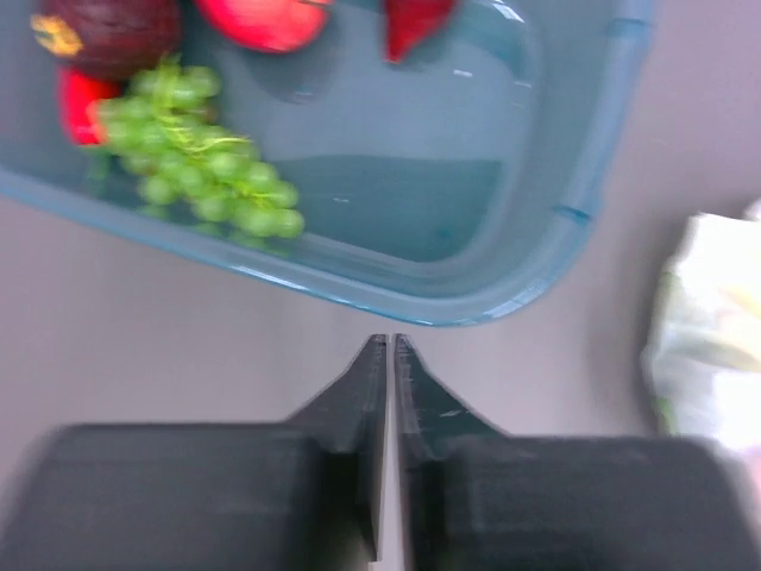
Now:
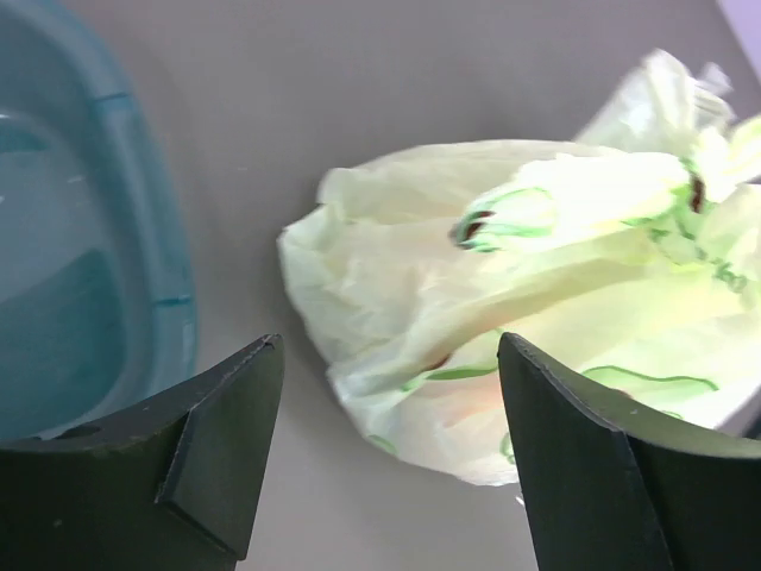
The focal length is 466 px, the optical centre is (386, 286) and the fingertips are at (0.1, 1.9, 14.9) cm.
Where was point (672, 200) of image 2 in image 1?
out of view
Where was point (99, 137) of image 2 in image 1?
[598, 54]
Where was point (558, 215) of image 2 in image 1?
out of view
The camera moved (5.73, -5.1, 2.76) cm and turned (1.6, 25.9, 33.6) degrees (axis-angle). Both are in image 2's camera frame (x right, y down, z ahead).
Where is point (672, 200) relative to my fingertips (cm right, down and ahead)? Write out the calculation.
In image 1: out of view, so can't triangulate
Depth by eye ≈ 20.0 cm
Right of the camera = (x - centre x) * depth / focal length = (672 - 386) * 20.0 / 466 = 12.3 cm
Down from the camera = (y - centre y) * depth / focal length = (200 - 286) * 20.0 / 466 = -3.7 cm
From the fingertips = (right, down, depth) - fingertips = (12.3, -3.7, 20.0) - (0.1, 1.9, 14.9) = (12.2, -5.6, 5.1) cm
Between the fingers? no
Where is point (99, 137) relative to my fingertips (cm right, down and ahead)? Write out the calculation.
In image 1: (598, 54)
Lens distortion: small
Without the rotation = (598, 54) rotated by (-1.6, -25.9, -33.6) degrees = (235, 61)
Disparity in x = 235 - 99 = 136 px
Pixels from centre = 235 - 386 = -151 px
Depth = (focal length * move right - pixels from centre * move ahead) / disparity = (466 * 5.73 - (-151) * 2.76) / 136 = (2670.18 - (-416.76)) / 136 = 3086.94 / 136 = 22.7 cm
Right of the camera ≈ -14.2 cm
Down from the camera ≈ -7.4 cm
From the fingertips = (right, down, depth) - fingertips = (-14.2, -7.4, 22.7) - (0.1, 1.9, 14.9) = (-14.3, -9.3, 7.8) cm
Between the fingers? no
